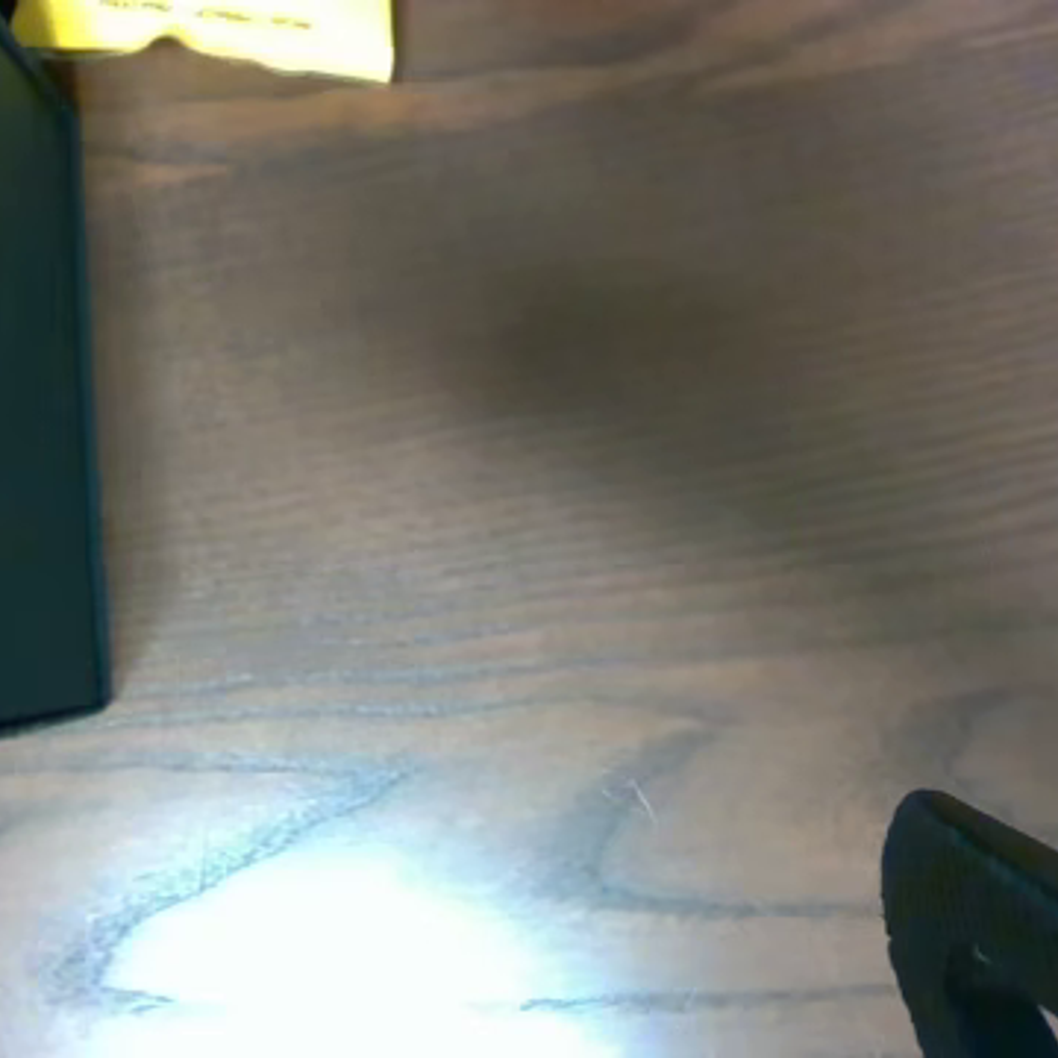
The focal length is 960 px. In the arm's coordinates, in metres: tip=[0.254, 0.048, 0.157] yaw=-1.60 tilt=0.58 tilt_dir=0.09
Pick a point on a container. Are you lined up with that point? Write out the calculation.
Container: pixel (19, 383)
Going straight down, the gripper lands at: (455, 739)
Gap right in the image ~ -0.107 m
Gap up in the image ~ 0.089 m
Image right, in the arm's axes = (cos(yaw), sin(yaw)) = (cos(-1.60), sin(-1.60)) = (-0.029, -1.000)
Image up, in the arm's axes = (-sin(yaw), cos(yaw)) = (1.000, -0.029)
Move = gap right * image right + gap up * image up = -0.107 * (-0.029, -1.000) + 0.089 * (1.000, -0.029) = (0.092, 0.104) m
Target = tip + move = (0.254, 0.048) + (0.092, 0.104) = (0.346, 0.152) m
Distance to move = sqrt(0.092**2 + 0.104**2) = 0.139 m
Lined up (within 0.02 m)? 0.139 >= 0.02, so no
